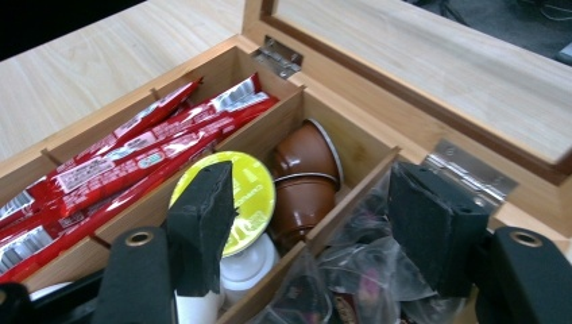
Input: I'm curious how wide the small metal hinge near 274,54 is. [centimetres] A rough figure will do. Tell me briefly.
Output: Looks like 2 cm.
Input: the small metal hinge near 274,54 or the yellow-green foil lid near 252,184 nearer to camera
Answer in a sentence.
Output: The yellow-green foil lid is in front.
